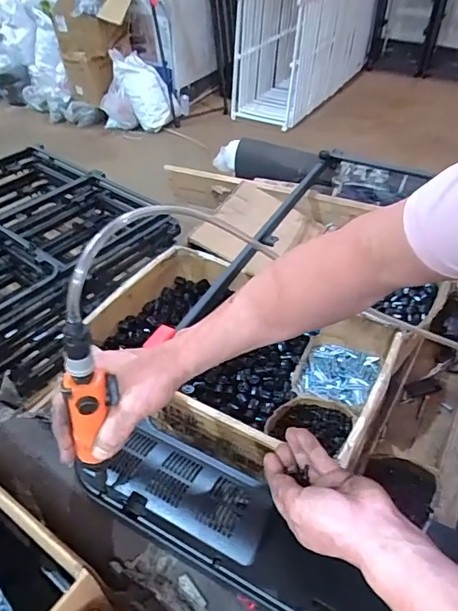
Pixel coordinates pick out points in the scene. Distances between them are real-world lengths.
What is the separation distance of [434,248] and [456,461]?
616 millimetres

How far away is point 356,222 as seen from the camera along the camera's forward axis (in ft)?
1.53

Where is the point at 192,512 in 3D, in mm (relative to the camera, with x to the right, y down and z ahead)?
(-42, 242, 551)

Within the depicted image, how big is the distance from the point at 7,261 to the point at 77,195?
17.95 inches

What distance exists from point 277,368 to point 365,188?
553 millimetres

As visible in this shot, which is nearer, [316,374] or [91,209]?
[316,374]

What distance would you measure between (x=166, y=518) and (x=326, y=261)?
347 mm

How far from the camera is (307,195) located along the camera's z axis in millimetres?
1173

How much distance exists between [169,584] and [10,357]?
1.33 metres

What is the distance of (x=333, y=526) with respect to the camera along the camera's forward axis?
42.9 centimetres

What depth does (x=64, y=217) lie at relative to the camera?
2350 millimetres

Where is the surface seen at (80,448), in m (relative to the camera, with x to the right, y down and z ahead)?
(-0.151, 0.146, 0.478)

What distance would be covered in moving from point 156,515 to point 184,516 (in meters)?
0.04

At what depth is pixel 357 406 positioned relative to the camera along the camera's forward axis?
0.83 m

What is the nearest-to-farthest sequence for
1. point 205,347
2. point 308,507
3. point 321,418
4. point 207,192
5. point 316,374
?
point 308,507 → point 205,347 → point 321,418 → point 316,374 → point 207,192

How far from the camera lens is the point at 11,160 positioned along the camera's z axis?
2408mm

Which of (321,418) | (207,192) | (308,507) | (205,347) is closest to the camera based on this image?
(308,507)

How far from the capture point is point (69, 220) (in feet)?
7.70

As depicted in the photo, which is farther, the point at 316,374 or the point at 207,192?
the point at 207,192

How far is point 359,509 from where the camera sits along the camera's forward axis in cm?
44.0

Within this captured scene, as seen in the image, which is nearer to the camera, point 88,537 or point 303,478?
point 303,478

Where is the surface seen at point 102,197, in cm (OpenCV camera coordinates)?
(-59.6, -50.9, 221.2)

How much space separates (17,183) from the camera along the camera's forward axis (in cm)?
248.7
